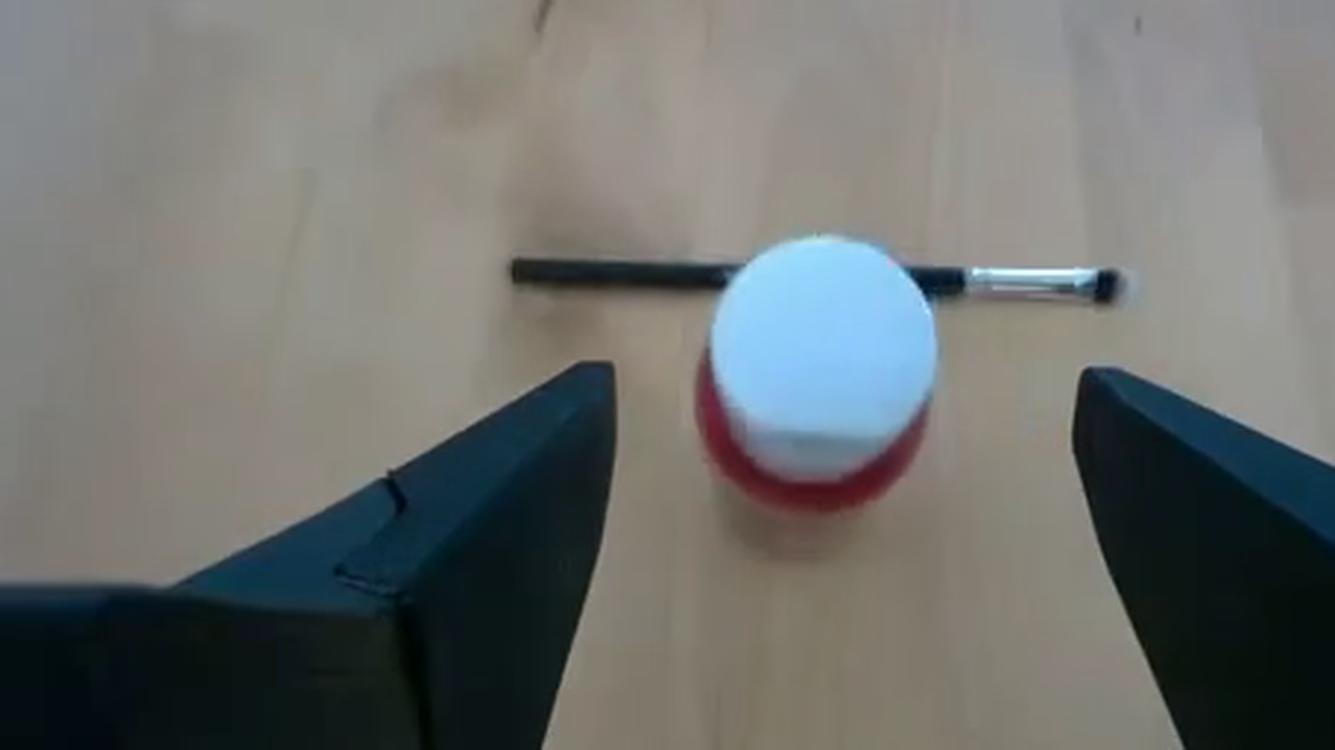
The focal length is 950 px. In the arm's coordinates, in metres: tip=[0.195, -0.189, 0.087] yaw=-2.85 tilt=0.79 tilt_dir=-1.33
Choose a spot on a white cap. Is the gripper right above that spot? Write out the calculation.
White cap: pixel (818, 376)
Spot straight below the gripper: (842, 408)
Offset right in the picture ~ -0.003 m
Offset up in the picture ~ 0.004 m
Picture right, in the arm's axes = (cos(yaw), sin(yaw)) = (cos(-2.85), sin(-2.85)) = (-0.958, -0.287)
Picture up, in the arm's axes = (-sin(yaw), cos(yaw)) = (0.287, -0.958)
Move = offset right * picture right + offset up * picture up = -0.003 * (-0.958, -0.287) + 0.004 * (0.287, -0.958) = (0.004, -0.003) m
New position = tip + move = (0.195, -0.189) + (0.004, -0.003) = (0.199, -0.192) m
Distance to move = sqrt(0.004**2 + (-0.003)**2) = 0.005 m
Lined up (within 0.02 m)? 0.005 < 0.02, so yes
